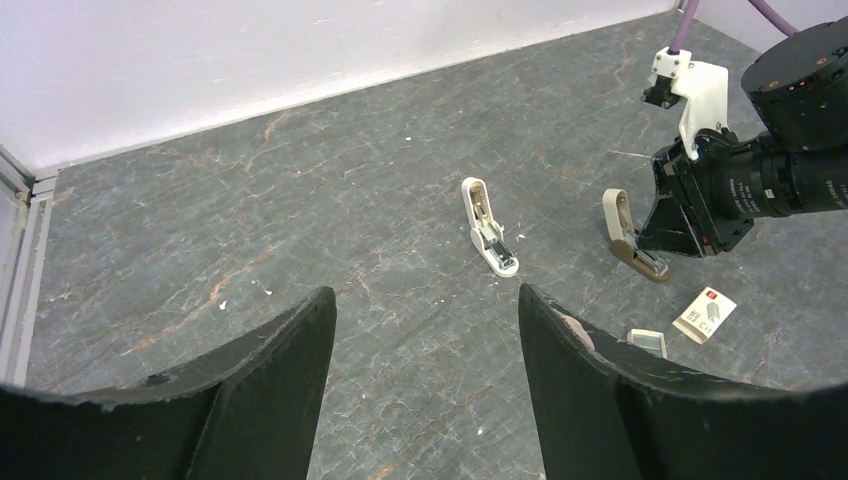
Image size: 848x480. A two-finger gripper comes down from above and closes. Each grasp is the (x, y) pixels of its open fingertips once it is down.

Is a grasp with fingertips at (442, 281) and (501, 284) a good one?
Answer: No

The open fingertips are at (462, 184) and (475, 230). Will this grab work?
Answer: Yes

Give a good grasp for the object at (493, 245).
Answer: [[466, 246], [511, 226]]

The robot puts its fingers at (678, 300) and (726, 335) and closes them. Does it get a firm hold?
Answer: Yes

